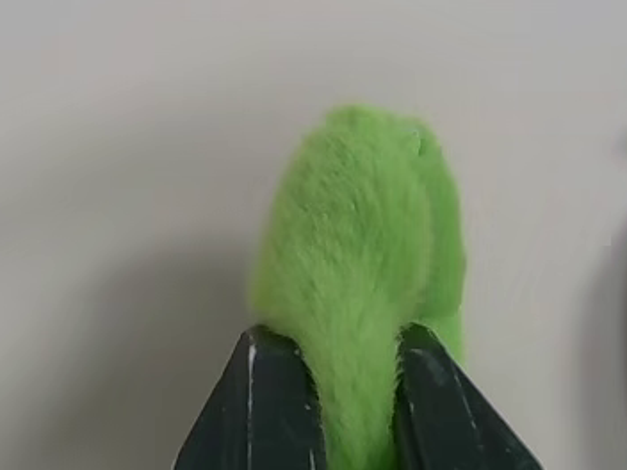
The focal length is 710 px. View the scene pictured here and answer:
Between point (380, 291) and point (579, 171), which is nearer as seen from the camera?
point (380, 291)

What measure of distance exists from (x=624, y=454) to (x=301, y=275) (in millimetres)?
78

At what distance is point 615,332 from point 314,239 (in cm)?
8.1

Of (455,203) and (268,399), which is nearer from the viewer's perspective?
(268,399)

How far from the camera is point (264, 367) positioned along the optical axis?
0.243ft

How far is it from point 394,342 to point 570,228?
8.3 centimetres

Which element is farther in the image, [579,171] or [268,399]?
[579,171]

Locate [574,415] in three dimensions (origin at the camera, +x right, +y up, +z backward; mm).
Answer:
(46, -32, -126)

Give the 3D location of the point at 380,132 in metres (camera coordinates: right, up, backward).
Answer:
(0.008, 0.013, -0.091)

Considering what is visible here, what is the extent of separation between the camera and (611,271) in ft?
0.47

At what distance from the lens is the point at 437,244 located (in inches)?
3.65

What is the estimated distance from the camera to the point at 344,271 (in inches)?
3.14

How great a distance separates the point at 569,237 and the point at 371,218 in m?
0.08

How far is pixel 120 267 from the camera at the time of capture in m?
0.13

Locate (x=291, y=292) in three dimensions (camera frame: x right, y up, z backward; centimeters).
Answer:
(-0.3, -0.7, -7.9)

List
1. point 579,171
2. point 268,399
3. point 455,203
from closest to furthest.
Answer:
point 268,399
point 455,203
point 579,171

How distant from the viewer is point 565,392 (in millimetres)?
128

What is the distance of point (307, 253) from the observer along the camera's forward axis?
0.08 metres

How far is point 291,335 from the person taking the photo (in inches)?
3.06

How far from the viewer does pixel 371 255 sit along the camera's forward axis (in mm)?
83

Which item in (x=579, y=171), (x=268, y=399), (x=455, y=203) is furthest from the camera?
(x=579, y=171)

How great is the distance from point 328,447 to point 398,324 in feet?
0.06
